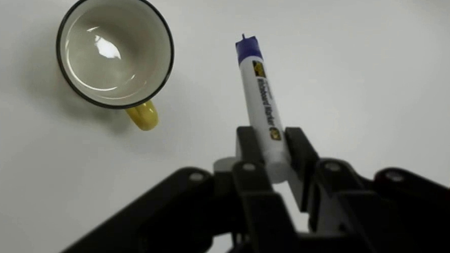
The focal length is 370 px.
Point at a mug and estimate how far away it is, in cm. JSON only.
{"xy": [115, 72], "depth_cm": 37.2}
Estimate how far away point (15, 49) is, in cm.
34.3
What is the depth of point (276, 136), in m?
0.159
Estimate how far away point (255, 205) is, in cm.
9.9
